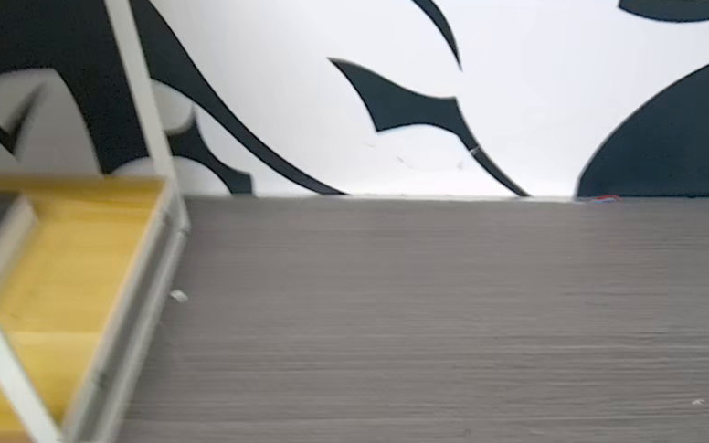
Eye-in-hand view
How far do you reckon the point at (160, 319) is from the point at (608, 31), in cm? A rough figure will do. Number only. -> 36
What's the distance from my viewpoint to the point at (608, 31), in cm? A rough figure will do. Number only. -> 46
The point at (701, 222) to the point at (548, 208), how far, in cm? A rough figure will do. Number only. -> 11
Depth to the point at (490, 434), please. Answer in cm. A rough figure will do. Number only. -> 30
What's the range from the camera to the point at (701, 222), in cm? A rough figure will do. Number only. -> 45
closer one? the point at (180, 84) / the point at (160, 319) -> point at (160, 319)
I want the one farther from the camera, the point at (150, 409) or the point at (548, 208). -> point at (548, 208)
